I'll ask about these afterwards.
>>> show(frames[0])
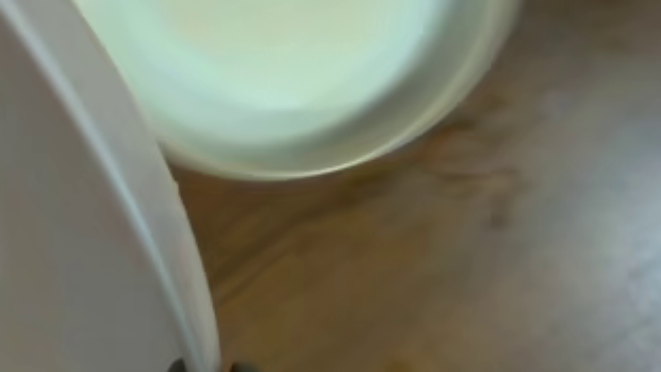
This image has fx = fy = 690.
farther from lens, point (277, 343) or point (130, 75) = Point (277, 343)
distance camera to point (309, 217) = 31.9 cm
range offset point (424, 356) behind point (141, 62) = 5.1 cm
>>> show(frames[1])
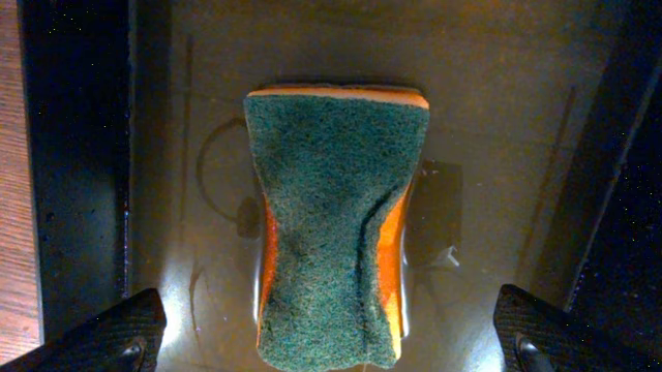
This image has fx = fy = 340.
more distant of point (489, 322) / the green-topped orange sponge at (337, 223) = Point (489, 322)
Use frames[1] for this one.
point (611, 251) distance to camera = 11.5 cm
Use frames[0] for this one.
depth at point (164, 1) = 28.7 cm
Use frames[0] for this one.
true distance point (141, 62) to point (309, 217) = 10.3 cm
